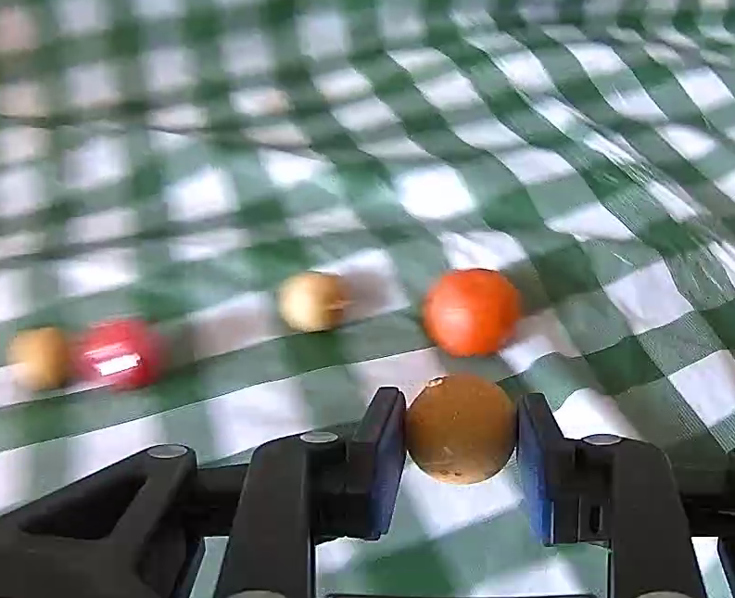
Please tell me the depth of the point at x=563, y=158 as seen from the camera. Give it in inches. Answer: 14.8
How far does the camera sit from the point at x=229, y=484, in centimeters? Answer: 9.4
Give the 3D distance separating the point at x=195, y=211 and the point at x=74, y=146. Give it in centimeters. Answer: 12.1
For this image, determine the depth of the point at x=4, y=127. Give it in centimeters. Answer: 45.2
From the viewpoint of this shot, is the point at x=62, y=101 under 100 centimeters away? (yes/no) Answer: Yes.
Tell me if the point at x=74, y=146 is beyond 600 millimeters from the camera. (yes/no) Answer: No.
